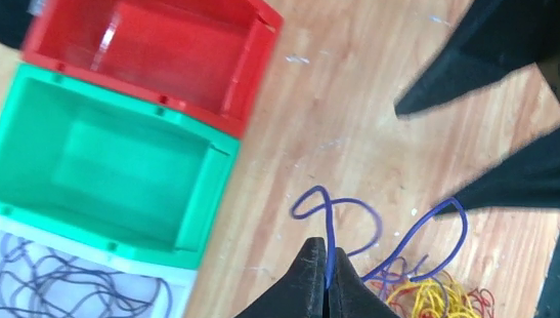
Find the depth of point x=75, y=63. 0.433 m
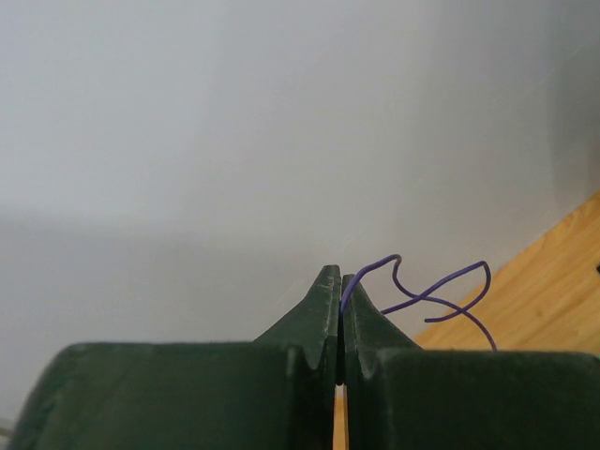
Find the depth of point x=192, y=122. 0.392 m
